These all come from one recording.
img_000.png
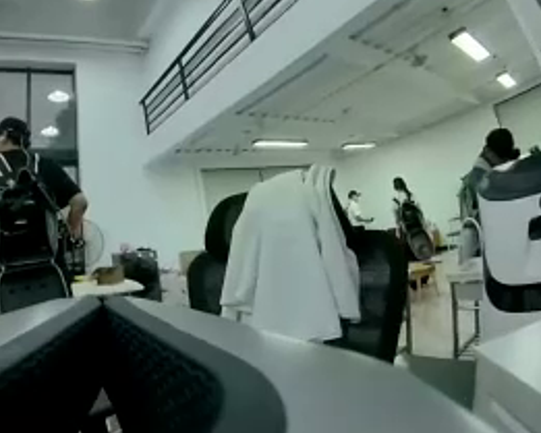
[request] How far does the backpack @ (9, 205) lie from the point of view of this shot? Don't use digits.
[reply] ninety-five centimetres
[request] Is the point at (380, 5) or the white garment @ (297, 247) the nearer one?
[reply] the white garment @ (297, 247)
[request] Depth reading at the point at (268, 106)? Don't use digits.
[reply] four hundred thirty-two centimetres
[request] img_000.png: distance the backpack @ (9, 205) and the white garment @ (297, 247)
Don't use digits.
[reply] one hundred eight centimetres
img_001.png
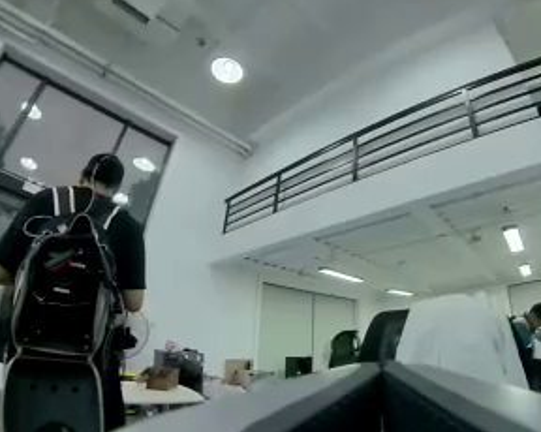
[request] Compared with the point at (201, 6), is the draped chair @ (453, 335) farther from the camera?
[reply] no
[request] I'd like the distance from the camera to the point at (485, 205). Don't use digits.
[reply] two hundred seventy-four centimetres
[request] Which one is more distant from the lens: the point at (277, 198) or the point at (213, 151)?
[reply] the point at (213, 151)
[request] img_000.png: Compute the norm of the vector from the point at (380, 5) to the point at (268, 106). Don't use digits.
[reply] two hundred twenty-seven centimetres
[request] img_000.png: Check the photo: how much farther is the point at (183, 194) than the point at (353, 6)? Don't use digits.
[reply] three hundred twenty-nine centimetres
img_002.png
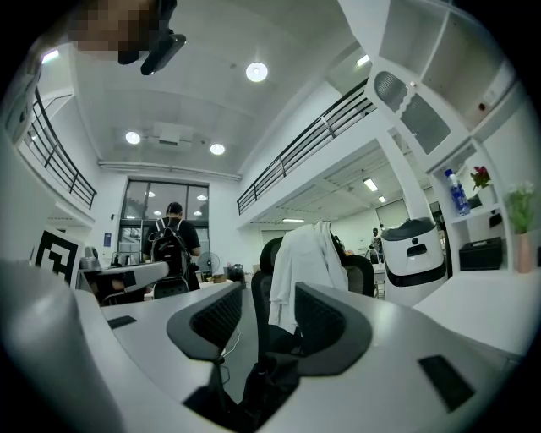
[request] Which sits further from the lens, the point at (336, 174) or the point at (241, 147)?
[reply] the point at (241, 147)
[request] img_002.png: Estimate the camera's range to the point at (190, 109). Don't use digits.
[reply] three hundred seven centimetres
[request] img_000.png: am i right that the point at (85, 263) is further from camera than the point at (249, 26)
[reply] yes
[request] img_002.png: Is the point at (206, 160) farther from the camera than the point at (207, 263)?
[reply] yes
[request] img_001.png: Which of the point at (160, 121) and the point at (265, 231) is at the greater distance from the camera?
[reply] the point at (160, 121)
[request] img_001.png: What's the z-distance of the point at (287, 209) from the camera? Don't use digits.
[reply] three hundred ninety-five centimetres
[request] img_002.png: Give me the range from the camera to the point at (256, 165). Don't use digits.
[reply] four hundred fifty-nine centimetres
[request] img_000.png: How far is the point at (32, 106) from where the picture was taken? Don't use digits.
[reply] four hundred two centimetres
